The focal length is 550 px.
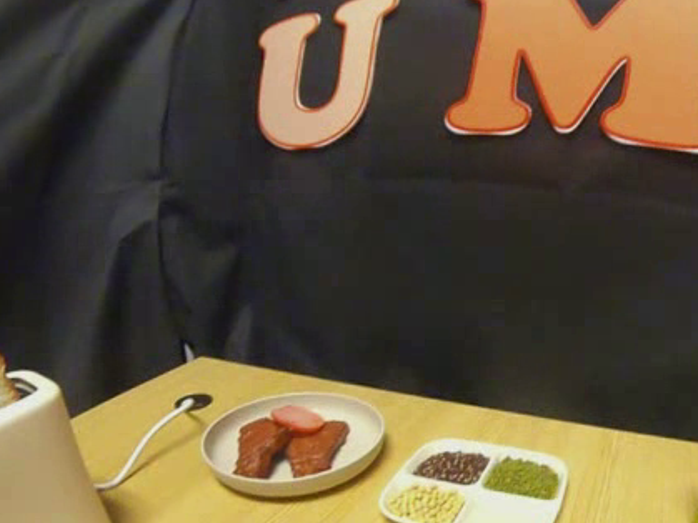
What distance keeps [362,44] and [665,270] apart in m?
0.653

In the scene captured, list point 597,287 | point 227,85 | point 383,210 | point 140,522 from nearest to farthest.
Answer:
1. point 140,522
2. point 597,287
3. point 383,210
4. point 227,85

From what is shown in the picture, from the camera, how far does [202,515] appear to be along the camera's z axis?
47.3 centimetres

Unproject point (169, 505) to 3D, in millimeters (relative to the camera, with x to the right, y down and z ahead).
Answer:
(-208, 256, 498)

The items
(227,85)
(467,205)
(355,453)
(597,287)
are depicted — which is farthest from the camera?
(227,85)

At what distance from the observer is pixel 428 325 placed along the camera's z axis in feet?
2.740

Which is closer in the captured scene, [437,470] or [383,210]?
[437,470]

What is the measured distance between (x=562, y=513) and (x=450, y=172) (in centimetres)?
55.9

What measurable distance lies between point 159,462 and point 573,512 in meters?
0.474

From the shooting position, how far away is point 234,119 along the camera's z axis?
3.701 feet

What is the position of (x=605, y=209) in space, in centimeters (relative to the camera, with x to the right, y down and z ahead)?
(31.2, -8.8, 64.0)

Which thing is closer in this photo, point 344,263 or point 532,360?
point 532,360

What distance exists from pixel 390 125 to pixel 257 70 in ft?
1.355

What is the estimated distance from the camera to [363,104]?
2.900 ft

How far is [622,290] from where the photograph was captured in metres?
0.632

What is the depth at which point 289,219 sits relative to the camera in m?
1.025

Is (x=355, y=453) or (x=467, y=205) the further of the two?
(x=467, y=205)

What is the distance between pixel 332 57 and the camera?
93.2cm

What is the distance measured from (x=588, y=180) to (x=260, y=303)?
0.701 m

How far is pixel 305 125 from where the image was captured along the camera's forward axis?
97.8 cm

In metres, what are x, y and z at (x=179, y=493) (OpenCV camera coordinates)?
(-0.200, 0.251, 0.517)

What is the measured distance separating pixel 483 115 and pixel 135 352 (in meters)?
0.921

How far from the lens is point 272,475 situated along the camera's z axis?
0.527 m
